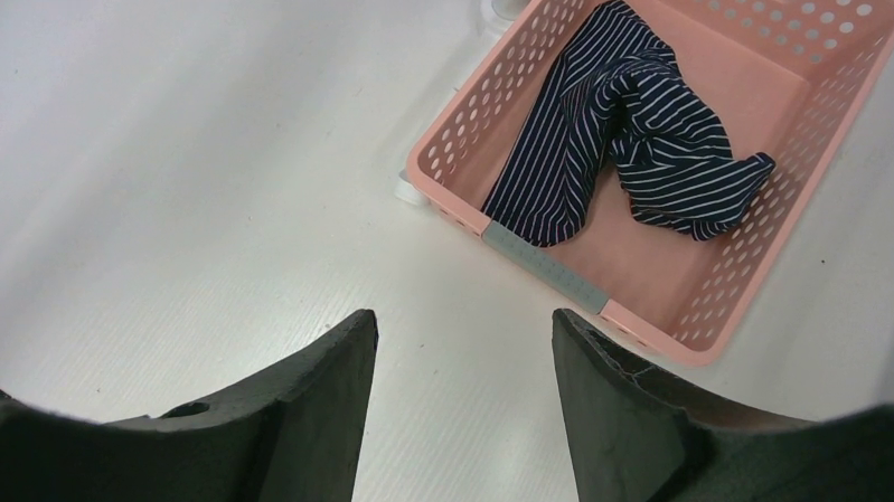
To back off from the navy striped underwear at 619,113, should the gripper head right or left in the camera's view? Return JSON. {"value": "left"}
To lose sight of the navy striped underwear at 619,113 as quickly as possible by panning, which way should the camera go, left or right? Return JSON. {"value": "left"}
To back away from the pink basket at 784,54, should the gripper move toward the right or left side of the image? Return JSON. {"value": "left"}
